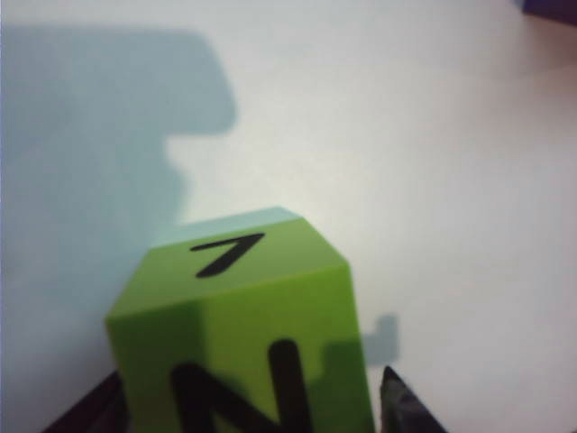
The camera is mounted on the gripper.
### For this image, determine the depth of the point at (294, 233).
~11.6 centimeters

### How much distance separates the camera from the point at (446, 27)?
~13.0 centimeters

### Depth of the point at (514, 124) from the viewer?
~13.9 centimeters

### What's the depth to the point at (420, 335)?
~14.8 centimeters

